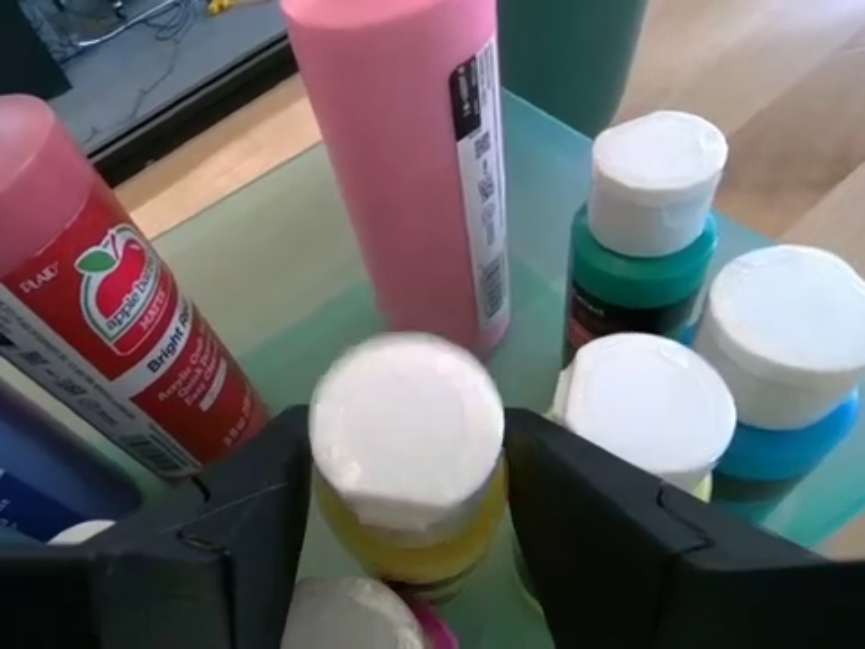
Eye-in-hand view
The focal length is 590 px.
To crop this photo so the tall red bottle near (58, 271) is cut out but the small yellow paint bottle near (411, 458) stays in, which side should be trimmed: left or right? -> left
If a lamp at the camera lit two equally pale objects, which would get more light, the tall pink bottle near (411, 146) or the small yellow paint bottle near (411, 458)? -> the small yellow paint bottle
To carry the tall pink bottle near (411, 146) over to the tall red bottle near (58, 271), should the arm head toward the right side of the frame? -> no
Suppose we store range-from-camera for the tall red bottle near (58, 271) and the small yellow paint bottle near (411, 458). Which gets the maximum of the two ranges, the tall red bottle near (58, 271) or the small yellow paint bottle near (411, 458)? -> the tall red bottle
